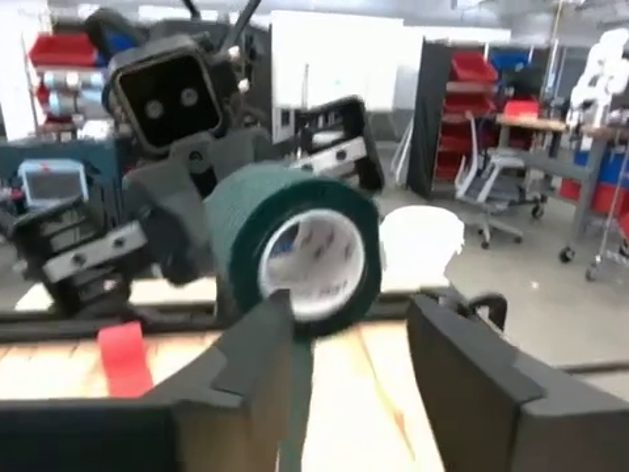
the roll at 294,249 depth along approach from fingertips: 2.0 cm
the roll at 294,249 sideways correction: Left 1.6 cm
